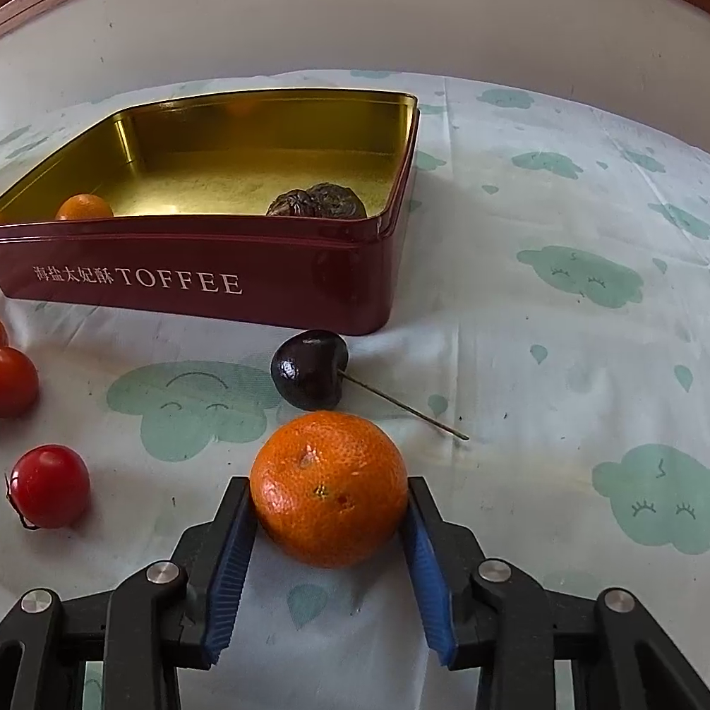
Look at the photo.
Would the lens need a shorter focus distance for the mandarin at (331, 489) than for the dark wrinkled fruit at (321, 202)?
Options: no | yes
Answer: yes
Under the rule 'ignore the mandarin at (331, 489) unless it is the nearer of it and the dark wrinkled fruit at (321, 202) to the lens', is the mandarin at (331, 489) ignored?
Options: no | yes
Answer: no
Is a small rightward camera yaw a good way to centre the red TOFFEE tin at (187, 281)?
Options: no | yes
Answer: no
